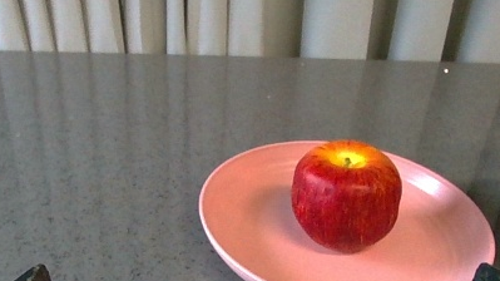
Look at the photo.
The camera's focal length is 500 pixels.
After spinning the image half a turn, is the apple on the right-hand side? no
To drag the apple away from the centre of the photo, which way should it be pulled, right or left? right
